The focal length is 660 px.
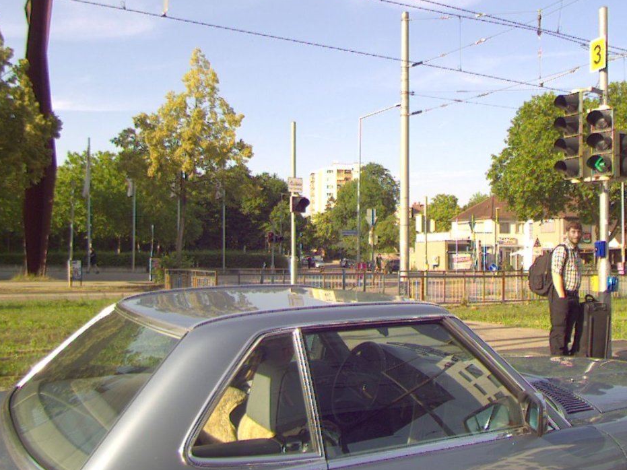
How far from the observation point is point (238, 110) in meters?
31.8

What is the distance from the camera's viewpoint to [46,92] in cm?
3682

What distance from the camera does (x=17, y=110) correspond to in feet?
88.1

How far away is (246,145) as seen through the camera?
3205cm

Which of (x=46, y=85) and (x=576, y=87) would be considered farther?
(x=46, y=85)

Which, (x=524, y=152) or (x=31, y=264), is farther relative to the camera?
(x=524, y=152)

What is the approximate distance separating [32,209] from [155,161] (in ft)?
31.7

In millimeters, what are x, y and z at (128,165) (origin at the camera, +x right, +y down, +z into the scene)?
(-8237, -2960, 29887)

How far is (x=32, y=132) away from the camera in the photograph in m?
26.3

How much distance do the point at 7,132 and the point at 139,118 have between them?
5681 millimetres

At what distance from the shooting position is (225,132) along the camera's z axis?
31.9 m

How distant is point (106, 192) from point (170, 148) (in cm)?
3180

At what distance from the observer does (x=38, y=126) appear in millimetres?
26814

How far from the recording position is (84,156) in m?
51.9

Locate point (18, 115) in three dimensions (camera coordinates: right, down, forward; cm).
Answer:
(-1170, -456, 2667)

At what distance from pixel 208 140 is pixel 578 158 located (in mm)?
23836

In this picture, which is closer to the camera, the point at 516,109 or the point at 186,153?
the point at 186,153

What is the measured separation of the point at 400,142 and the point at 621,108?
125 feet

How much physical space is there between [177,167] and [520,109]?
1246 inches

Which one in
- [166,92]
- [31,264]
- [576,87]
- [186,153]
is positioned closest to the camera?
[576,87]

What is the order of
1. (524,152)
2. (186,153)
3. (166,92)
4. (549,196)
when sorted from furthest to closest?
(549,196) → (524,152) → (166,92) → (186,153)

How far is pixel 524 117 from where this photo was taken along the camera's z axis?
55.2 meters

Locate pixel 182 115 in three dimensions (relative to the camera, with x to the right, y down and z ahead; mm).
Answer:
(-6559, -5766, 33659)
